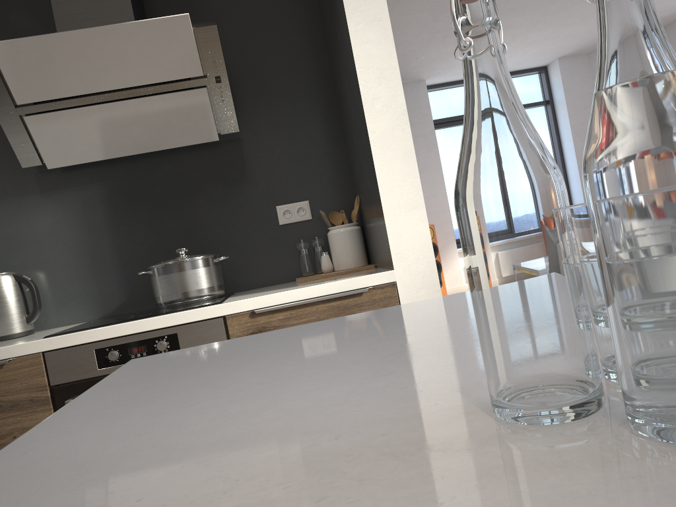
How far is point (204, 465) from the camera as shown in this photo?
14.5 inches

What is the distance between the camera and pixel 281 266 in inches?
102

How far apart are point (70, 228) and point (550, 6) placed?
5.50 m

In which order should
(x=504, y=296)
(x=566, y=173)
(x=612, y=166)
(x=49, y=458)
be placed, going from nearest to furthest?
(x=612, y=166), (x=504, y=296), (x=49, y=458), (x=566, y=173)

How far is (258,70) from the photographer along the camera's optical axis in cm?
259

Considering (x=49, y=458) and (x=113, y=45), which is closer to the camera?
(x=49, y=458)

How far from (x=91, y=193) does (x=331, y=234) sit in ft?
3.44

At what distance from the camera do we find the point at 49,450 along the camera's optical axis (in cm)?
48

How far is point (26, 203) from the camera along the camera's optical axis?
2.49 meters

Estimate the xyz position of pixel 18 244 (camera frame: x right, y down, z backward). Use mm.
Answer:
(-1358, -38, -2485)

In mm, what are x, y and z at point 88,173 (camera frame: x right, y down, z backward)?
(-1073, -342, -2513)

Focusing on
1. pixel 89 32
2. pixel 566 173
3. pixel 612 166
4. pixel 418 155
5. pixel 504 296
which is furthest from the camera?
pixel 566 173

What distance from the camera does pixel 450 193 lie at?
863cm

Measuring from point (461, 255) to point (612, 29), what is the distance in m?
8.20

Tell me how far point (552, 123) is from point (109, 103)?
772 cm

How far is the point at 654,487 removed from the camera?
24 centimetres

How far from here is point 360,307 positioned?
2021 millimetres

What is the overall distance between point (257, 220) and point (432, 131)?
5994mm

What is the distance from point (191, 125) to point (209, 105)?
0.39 feet

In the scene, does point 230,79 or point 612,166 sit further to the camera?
point 230,79

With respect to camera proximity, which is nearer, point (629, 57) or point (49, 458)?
point (629, 57)

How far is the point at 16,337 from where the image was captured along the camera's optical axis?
2.28 m

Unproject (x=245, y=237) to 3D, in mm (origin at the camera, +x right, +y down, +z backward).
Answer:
(-406, -71, -2578)
